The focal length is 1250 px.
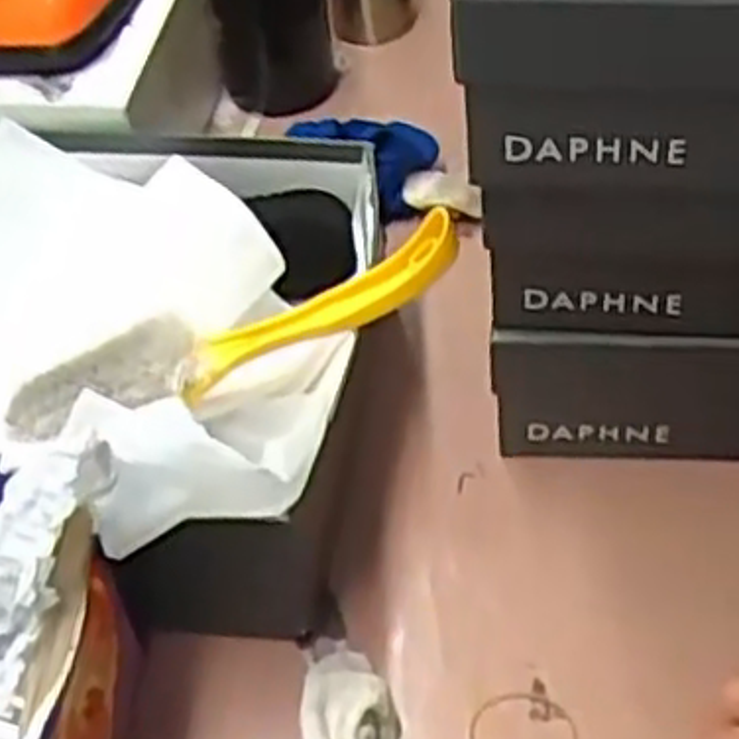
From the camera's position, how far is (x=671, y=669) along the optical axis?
1.898 feet

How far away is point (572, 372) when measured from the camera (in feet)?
1.986

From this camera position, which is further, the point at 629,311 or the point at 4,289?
the point at 4,289

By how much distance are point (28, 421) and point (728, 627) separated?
0.337m

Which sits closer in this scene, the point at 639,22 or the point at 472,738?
the point at 639,22

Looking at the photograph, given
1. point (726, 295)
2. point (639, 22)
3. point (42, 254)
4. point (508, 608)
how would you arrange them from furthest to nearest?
point (42, 254)
point (508, 608)
point (726, 295)
point (639, 22)

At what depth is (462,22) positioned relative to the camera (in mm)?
450

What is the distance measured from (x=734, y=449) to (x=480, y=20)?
0.293 meters

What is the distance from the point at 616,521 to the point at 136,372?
0.811 feet

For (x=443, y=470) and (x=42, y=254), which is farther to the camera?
(x=42, y=254)

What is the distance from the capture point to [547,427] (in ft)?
2.101

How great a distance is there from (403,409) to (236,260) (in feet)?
0.415

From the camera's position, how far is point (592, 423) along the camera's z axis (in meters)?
0.632

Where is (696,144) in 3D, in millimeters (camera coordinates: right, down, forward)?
(128, -88, 478)

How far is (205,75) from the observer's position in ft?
2.708

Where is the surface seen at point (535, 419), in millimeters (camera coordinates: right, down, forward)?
(85, 25, 638)

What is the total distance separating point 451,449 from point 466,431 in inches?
0.49

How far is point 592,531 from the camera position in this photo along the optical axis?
627 millimetres

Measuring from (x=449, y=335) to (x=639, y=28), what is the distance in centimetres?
25.1

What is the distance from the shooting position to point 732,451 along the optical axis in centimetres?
63.8

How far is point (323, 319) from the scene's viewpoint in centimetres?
59.0

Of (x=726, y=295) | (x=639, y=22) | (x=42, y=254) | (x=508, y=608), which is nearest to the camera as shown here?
(x=639, y=22)

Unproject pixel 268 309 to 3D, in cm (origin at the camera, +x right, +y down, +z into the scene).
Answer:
(-5.8, -3.5, 73.1)
